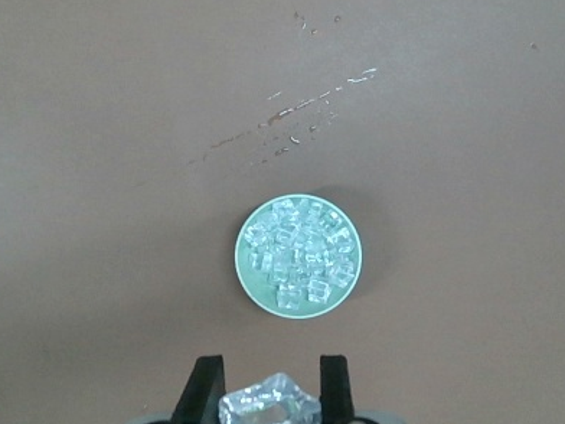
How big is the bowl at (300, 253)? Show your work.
True size ≈ 13.6 cm
Edges: (298, 193), (298, 319)
Size in pixels = 319 − 193 = 126 px
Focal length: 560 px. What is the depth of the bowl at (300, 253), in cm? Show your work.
Distance from the camera = focal length × true size ÷ size in pixels = 560 × 13.6 ÷ 126 = 60.4 cm
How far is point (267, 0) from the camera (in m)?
0.617
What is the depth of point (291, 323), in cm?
65.3
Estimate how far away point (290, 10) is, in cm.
61.8
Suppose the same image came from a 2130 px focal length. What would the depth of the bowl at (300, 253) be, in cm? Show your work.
Distance from the camera = focal length × true size ÷ size in pixels = 2130 × 13.6 ÷ 126 = 229.9 cm
